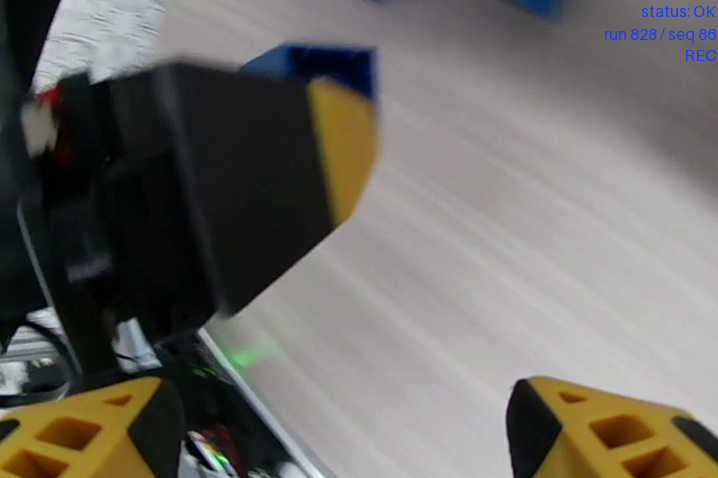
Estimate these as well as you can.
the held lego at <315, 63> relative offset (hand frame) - 0.014 m left, 0.047 m up, 0.087 m forward
